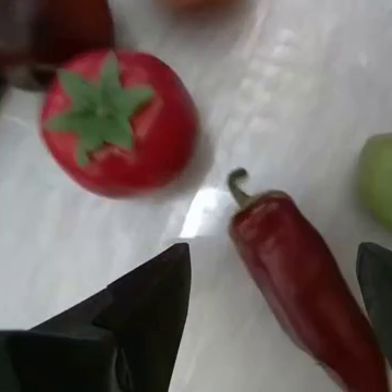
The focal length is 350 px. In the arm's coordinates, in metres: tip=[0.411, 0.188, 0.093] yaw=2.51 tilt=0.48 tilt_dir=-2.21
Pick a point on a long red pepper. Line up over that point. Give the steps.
Long red pepper: pixel (298, 271)
Spot straight below the gripper: (263, 255)
Gap right in the picture ~ 0.017 m
Gap up in the picture ~ -0.008 m
Picture right, in the arm's axes = (cos(yaw), sin(yaw)) = (cos(2.51), sin(2.51)) = (-0.807, 0.590)
Picture up, in the arm's axes = (-sin(yaw), cos(yaw)) = (-0.590, -0.807)
Move = gap right * picture right + gap up * picture up = 0.017 * (-0.807, 0.590) + (-0.008) * (-0.590, -0.807) = (-0.009, 0.016) m
New position = tip + move = (0.411, 0.188) + (-0.009, 0.016) = (0.402, 0.204) m
Distance to move = sqrt((-0.009)**2 + 0.016**2) = 0.018 m
Already lined up (within 0.02 m)? 0.018 < 0.02, so yes
